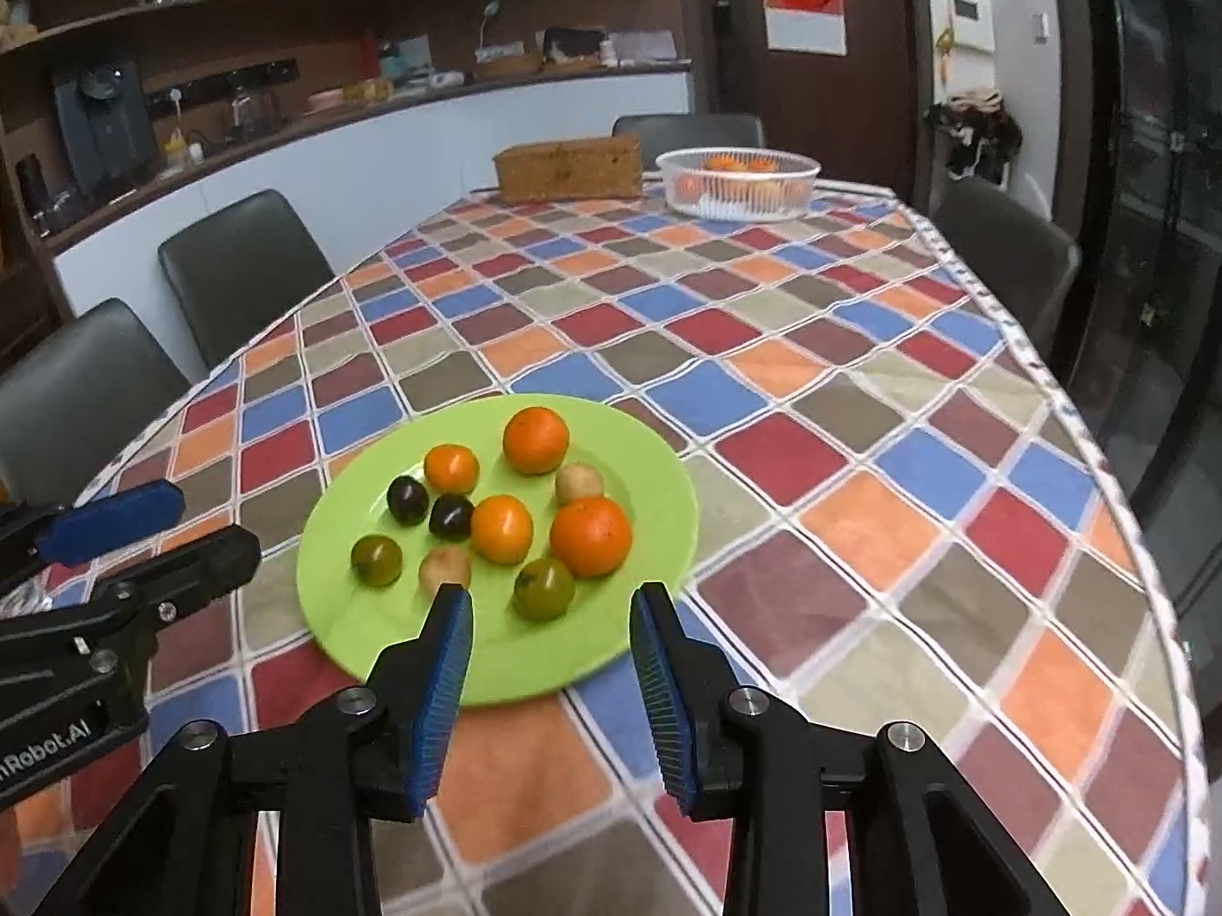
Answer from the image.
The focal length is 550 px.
- bigger irl: the wicker box at (589,166) or the orange fruit at (589,538)?
- The wicker box.
- Picture-wise, does getting the green fruit at (545,585) to the white basket at (698,190) require moving it down or up?
- Up.
- Is the green fruit at (545,585) narrower than 0.055 meters or not?
- Yes.
- Up or down in the image: which way must the wicker box at (589,166) move to reach the green fruit at (545,585)?
- Down.
- Is the green plate at (521,658) farther from the camera than the wicker box at (589,166)? Answer farther if so, closer if not.
- Closer.
- Imagine the robot picked up the white basket at (698,190) and placed it at the orange fruit at (589,538). Would it have moved the object closer to the camera or farther from the camera?
- Closer.
- Which is it for the green fruit at (545,585) to reach the white basket at (698,190): farther from the camera, or closer to it?
- Farther.
- quick one: in the image, would the orange fruit at (589,538) go down or up to get to the white basket at (698,190)?
- Up.
